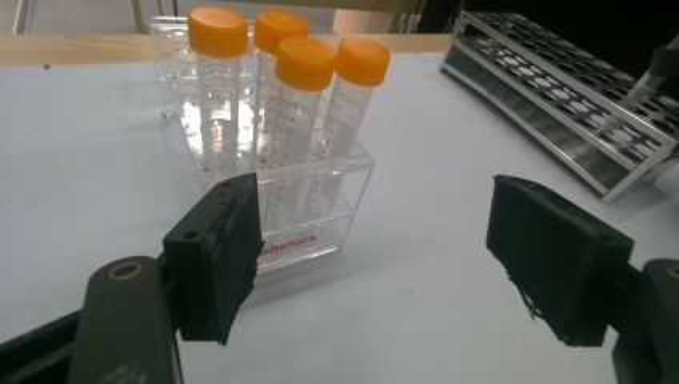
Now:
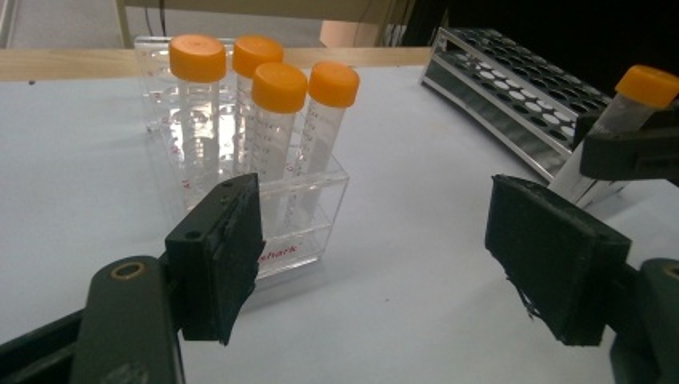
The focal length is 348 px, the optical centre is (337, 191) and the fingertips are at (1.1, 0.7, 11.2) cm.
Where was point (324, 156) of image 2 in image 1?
[348, 140]
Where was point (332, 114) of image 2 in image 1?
[358, 94]
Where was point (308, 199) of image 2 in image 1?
[329, 186]
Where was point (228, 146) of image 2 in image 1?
[247, 128]
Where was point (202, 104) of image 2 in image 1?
[221, 84]
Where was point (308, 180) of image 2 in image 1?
[331, 164]
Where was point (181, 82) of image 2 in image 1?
[200, 59]
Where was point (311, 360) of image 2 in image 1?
[331, 354]
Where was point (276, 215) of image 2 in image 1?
[296, 202]
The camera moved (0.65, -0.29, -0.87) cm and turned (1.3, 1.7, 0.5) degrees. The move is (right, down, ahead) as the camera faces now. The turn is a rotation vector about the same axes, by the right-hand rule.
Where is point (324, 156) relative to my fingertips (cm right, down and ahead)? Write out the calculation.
Match in image 1: (348, 140)
Lens distortion: small
With the camera's turn undone = (348, 140) rotated by (-1.3, -1.7, -0.5) degrees = (337, 148)
Parallax in x = 337 - 324 = 13 px
Pixels from centre = 337 - 337 = 0 px
Depth = (focal length * move right - pixels from centre * move ahead) / parallax = (348 * 0.65 - 0 * (-0.87)) / 13 = (226.2 - 0) / 13 = 226.2 / 13 = 17.4 cm
Right of the camera = (x - centre x) * depth / focal length = (324 - 337) * 17.4 / 348 = -0.7 cm
Down from the camera = (y - centre y) * depth / focal length = (156 - 191) * 17.4 / 348 = -1.8 cm
Offset = (right, down, depth) - fingertips = (-0.7, -1.8, 17.4) - (1.1, 0.7, 11.2) = (-1.8, -2.5, 6.2) cm
Between the fingers? no
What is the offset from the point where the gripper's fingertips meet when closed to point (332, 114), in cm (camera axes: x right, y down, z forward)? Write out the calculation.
Match in image 1: (358, 94)
Lens distortion: small
With the camera's turn undone = (358, 94) rotated by (-1.3, -1.7, -0.5) degrees = (347, 102)
Parallax in x = 347 - 332 = 15 px
Pixels from centre = 347 - 337 = 10 px
Depth = (focal length * move right - pixels from centre * move ahead) / parallax = (348 * 0.65 - 10 * (-0.87)) / 15 = (226.2 - (-8.7)) / 15 = 234.9 / 15 = 15.7 cm
Right of the camera = (x - centre x) * depth / focal length = (332 - 337) * 15.7 / 348 = -0.2 cm
Down from the camera = (y - centre y) * depth / focal length = (114 - 191) * 15.7 / 348 = -3.5 cm
Offset = (right, down, depth) - fingertips = (-0.2, -3.5, 15.7) - (1.1, 0.7, 11.2) = (-1.3, -4.2, 4.5) cm
Between the fingers? no
